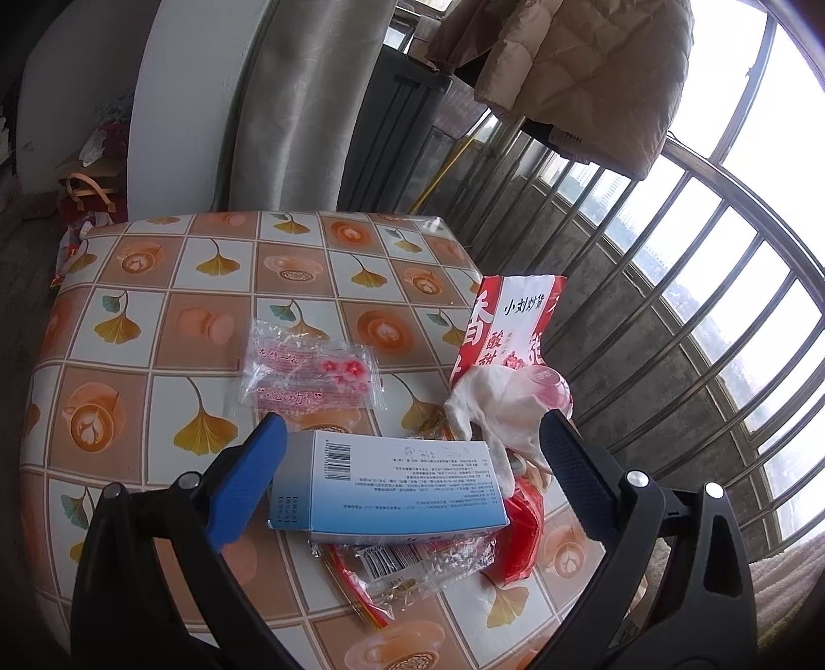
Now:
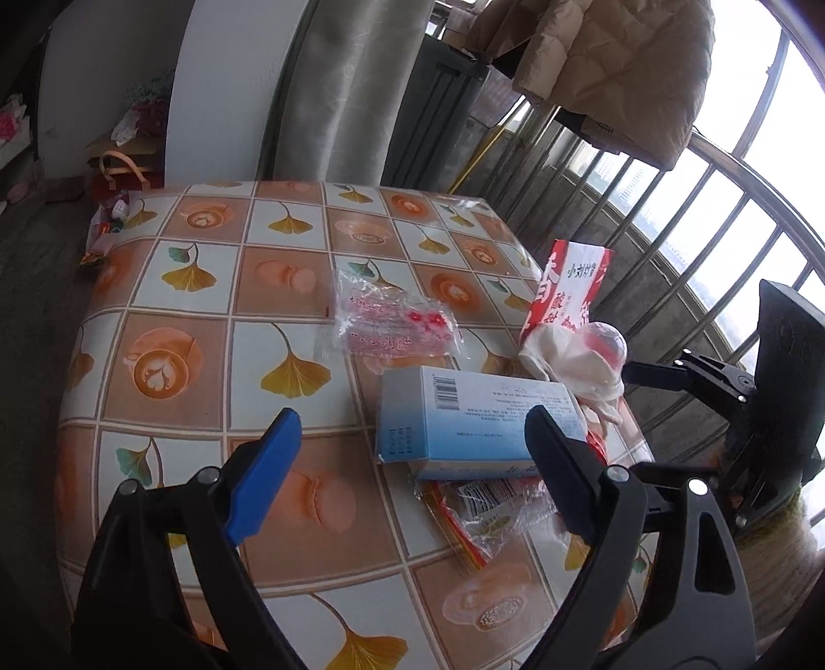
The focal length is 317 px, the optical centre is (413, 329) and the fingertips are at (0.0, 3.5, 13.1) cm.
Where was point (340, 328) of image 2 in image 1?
[249, 382]
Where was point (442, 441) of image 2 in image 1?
[327, 514]
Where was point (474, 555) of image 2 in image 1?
[373, 615]
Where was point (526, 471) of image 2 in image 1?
[430, 539]
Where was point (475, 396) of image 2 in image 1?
[370, 464]
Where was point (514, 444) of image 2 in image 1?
[410, 516]
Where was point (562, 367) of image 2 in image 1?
[497, 413]
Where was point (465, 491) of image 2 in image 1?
[365, 555]
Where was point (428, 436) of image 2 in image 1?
[313, 508]
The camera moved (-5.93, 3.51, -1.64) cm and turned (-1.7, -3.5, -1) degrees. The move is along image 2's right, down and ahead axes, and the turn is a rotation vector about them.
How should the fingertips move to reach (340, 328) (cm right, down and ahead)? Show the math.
Match in image 1: (249, 382)
Lens distortion: too large to triangulate
Estimated depth ≈ 26.0 cm
Right of the camera = (x - centre x) * depth / focal length = (340 - 413) * 26.0 / 317 = -6.0 cm
Down from the camera = (y - centre y) * depth / focal length = (328 - 329) * 26.0 / 317 = -0.1 cm
Offset = (right, down, depth) - fingertips = (-6.0, -0.1, 26.0) - (0.0, 3.5, 13.1) = (-6.0, -3.6, 12.9) cm
Between the fingers? no
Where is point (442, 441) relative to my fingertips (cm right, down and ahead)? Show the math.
Match in image 1: (327, 514)
Lens distortion: too large to triangulate
Estimated depth ≈ 17.8 cm
Right of the camera ≈ 1.7 cm
Down from the camera ≈ 6.6 cm
Offset = (right, down, depth) - fingertips = (1.7, 6.6, 17.8) - (0.0, 3.5, 13.1) = (1.7, 3.1, 4.7) cm
Between the fingers? no
